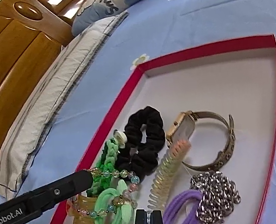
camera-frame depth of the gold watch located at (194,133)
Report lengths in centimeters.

The z-distance from the camera to the gold watch located at (194,133) is 20 centimeters.

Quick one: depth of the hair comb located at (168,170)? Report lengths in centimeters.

In camera coordinates, the hair comb located at (168,170) has a depth of 16 centimeters.

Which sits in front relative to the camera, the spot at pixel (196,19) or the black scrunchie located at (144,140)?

Of the two, the spot at pixel (196,19) and the black scrunchie located at (144,140), the one nearest the camera is the black scrunchie located at (144,140).

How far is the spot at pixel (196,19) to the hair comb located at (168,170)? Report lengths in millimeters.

Going straight from the spot at pixel (196,19) to the hair comb located at (168,170) covers 321 millimeters.

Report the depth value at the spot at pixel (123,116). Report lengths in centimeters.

The spot at pixel (123,116) sits 29 centimeters from the camera.

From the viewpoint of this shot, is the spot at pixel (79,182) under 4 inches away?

No.

